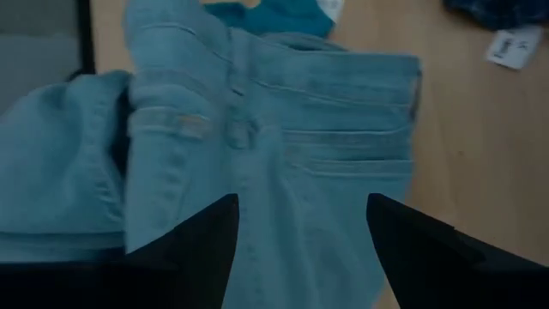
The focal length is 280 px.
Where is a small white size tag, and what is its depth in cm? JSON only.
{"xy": [513, 46], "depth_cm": 29.7}
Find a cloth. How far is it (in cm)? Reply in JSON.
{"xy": [502, 14], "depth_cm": 28.7}
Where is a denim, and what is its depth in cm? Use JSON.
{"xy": [296, 114], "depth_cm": 23.7}
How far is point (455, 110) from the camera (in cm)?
30.0
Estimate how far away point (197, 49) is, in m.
0.20
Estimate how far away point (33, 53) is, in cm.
36.3
